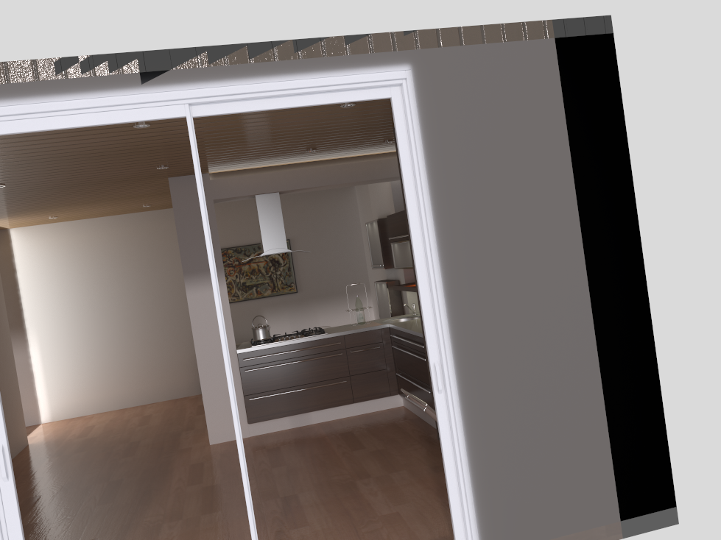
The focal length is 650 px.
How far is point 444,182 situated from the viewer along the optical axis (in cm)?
343

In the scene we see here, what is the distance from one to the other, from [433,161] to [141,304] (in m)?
6.81

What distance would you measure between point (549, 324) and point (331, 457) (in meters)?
2.71

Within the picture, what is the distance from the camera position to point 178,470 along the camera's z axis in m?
5.82

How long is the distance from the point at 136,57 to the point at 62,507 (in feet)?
12.8

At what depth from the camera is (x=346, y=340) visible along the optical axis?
22.2ft

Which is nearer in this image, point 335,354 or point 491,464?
point 491,464

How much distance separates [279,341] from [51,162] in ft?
9.07

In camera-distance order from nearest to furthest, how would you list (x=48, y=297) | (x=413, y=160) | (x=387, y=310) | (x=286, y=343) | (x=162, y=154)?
(x=413, y=160) < (x=162, y=154) < (x=286, y=343) < (x=387, y=310) < (x=48, y=297)

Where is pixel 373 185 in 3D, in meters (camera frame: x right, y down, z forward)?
(0.17, -1.07, 8.20)

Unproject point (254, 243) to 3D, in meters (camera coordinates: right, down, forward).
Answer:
(-1.55, -0.39, 9.54)

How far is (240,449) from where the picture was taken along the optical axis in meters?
3.23

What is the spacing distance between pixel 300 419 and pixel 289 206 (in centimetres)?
386

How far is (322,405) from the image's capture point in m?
6.70

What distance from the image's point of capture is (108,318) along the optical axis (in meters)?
9.09

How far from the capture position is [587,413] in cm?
361

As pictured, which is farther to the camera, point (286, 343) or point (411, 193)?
point (286, 343)

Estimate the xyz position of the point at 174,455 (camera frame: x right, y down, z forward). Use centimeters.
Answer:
(-180, 181, 632)

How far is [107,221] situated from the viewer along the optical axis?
358 inches

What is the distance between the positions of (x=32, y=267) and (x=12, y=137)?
5496mm

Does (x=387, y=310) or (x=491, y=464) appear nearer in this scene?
(x=491, y=464)

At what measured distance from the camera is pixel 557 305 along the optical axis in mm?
3571

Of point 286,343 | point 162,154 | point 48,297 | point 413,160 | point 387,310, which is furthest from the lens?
point 48,297
